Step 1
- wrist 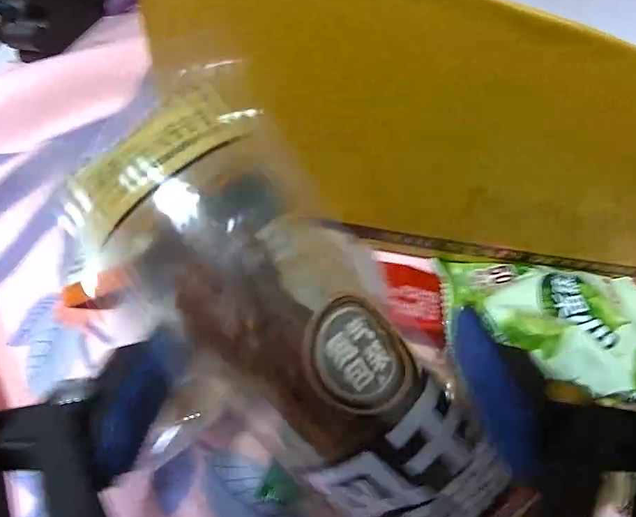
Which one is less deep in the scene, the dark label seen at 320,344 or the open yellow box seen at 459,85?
the dark label

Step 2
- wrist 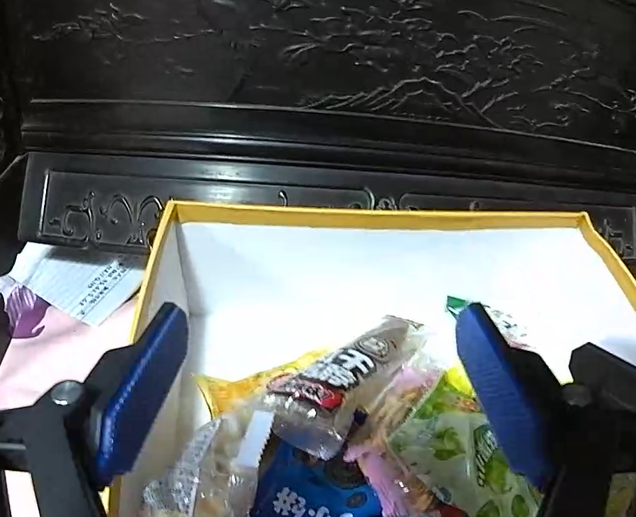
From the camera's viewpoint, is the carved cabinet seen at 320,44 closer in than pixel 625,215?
yes

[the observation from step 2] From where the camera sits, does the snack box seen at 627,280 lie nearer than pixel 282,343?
yes

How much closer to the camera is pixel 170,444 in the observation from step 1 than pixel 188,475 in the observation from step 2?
30 millimeters

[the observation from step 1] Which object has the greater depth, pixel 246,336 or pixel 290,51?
pixel 290,51

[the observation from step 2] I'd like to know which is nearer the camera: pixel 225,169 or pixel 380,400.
pixel 380,400

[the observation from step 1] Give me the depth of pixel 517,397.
approximately 79 millimeters

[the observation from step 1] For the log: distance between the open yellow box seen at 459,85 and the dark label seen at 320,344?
approximately 80 millimeters

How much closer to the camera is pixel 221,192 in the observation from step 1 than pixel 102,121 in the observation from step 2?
206 millimeters

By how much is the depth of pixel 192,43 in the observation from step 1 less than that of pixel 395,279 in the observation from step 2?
206 millimeters

